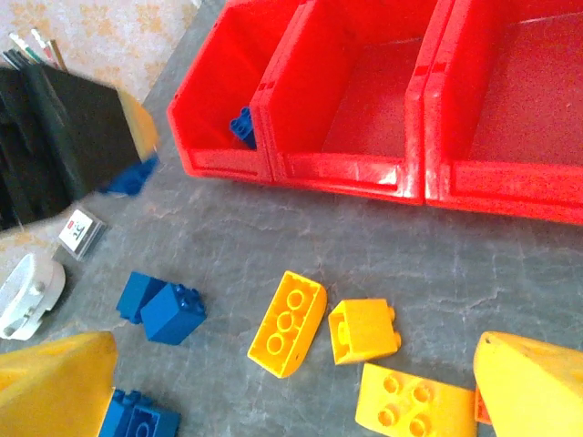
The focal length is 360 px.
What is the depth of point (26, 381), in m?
0.066
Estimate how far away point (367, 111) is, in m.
0.306
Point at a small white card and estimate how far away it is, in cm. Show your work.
Location: (80, 230)
Opposite edges: (67, 251), (93, 215)
Size in the image = sqrt((93 - 67)^2 + (251 - 215)^2) = 44 px
Actual size ≈ 5.7 cm
Depth = focal length * actual size / size in the image = 360 * 5.7 / 44 = 46.6 cm
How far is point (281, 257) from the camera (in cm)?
29.2
